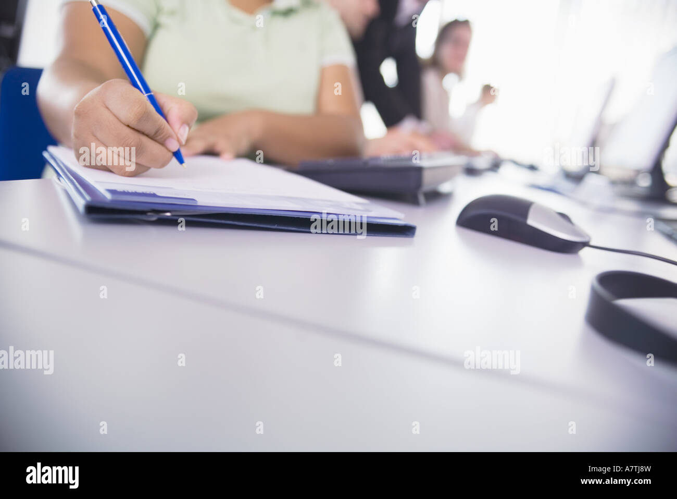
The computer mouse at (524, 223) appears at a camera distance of 18.4 inches.
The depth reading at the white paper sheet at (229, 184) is 17.7 inches.
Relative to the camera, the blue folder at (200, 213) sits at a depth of 15.2 inches.
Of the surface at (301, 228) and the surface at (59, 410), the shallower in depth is the surface at (59, 410).
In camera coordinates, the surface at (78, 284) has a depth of 11.7 inches.
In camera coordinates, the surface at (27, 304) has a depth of 11.2 inches.
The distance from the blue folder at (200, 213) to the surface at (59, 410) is 6.3 inches.
